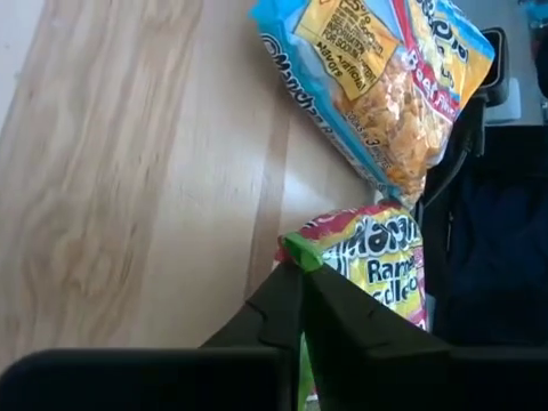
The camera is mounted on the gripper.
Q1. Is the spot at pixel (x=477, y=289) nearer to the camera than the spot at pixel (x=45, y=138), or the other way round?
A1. the spot at pixel (x=45, y=138)

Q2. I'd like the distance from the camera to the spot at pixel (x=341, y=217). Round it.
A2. 5in

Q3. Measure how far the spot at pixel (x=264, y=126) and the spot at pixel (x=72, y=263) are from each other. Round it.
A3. 4in

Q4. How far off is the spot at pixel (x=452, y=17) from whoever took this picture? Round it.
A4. 7in

